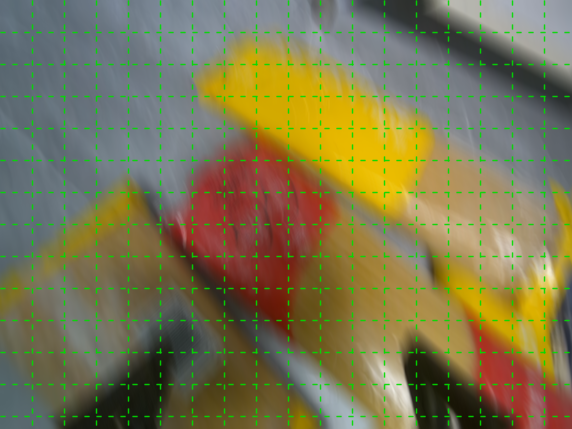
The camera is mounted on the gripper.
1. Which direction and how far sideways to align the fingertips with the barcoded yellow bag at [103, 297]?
87 mm left.
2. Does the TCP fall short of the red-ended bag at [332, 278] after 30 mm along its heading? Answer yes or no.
Yes.
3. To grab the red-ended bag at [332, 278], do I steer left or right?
Right.
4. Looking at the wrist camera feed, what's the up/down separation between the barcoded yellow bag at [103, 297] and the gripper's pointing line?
5 mm up.
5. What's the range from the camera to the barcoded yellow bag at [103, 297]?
Around 113 mm.
